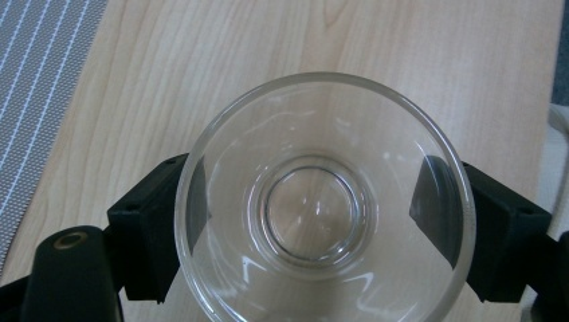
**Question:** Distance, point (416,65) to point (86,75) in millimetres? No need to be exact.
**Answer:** 195 mm

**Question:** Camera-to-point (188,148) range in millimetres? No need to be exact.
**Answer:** 164 mm

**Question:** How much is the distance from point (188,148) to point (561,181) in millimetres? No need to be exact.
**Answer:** 202 mm

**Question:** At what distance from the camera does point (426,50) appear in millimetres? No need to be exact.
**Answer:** 165 mm

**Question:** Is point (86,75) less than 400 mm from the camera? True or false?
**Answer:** True

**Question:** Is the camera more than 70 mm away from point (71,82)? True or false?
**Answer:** True

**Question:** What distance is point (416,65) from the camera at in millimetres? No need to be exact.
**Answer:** 164 mm

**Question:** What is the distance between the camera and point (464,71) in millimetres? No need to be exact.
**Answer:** 161 mm

